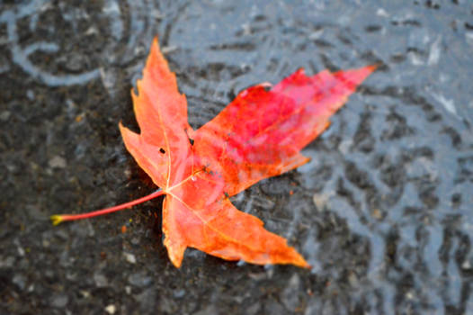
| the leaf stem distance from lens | 9 inches |
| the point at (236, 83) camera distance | 9 inches |
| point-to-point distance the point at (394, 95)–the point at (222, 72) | 2 inches |
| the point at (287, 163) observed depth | 8 inches |
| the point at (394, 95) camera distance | 9 inches |
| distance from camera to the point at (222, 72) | 9 inches |
